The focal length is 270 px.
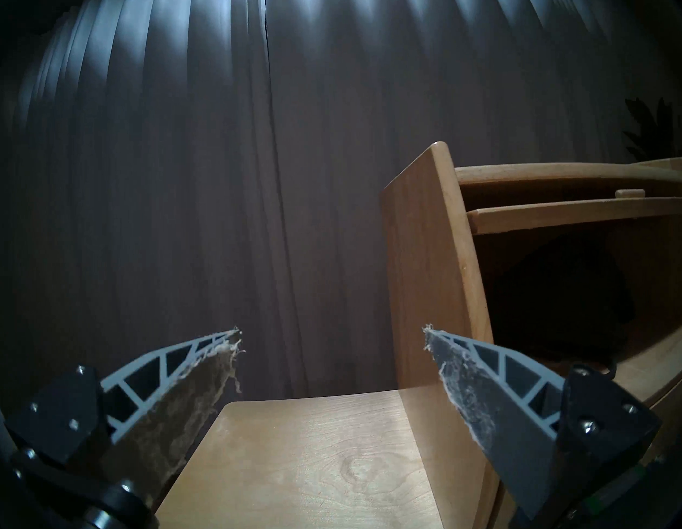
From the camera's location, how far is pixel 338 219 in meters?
1.008

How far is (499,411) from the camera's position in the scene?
0.217 ft

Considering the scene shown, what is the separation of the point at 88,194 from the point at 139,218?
1.057 feet

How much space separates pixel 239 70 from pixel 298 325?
3.445 feet

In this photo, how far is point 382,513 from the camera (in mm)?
272

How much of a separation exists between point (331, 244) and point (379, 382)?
1.951 feet

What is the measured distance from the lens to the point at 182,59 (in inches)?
36.87

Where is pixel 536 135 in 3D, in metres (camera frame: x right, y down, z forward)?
(0.802, -0.528, 0.955)

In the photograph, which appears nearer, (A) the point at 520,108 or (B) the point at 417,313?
(B) the point at 417,313

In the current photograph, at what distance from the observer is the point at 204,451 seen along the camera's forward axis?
398 mm

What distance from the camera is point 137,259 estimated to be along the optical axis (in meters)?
0.990

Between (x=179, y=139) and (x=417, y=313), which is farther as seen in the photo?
(x=179, y=139)

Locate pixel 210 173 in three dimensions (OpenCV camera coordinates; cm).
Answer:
(-50.7, -35.4, 97.9)

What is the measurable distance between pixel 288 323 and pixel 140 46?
4.743 ft

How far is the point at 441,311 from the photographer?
223mm

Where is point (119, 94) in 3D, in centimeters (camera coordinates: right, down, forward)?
(-100.0, -76.3, 94.1)

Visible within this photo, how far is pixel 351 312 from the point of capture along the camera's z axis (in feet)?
3.401

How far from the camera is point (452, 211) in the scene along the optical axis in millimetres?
184

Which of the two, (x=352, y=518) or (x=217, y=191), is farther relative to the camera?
(x=217, y=191)

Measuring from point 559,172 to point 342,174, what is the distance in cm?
85.9

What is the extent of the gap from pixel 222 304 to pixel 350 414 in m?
0.743
